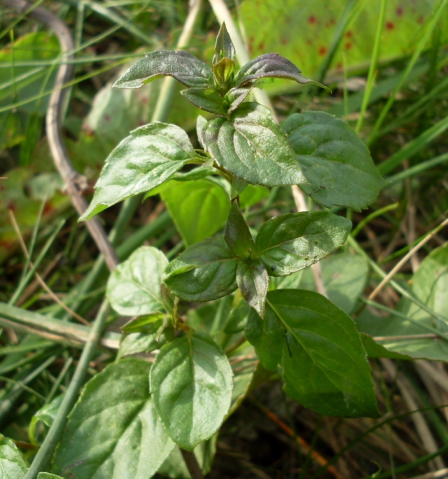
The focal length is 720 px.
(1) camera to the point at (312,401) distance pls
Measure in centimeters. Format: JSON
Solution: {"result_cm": 17.5}
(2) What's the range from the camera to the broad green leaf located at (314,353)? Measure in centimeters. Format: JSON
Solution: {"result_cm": 17.3}
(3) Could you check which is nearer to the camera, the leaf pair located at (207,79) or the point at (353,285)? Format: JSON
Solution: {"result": "leaf pair located at (207,79)"}
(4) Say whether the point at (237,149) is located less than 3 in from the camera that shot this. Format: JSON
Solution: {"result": false}
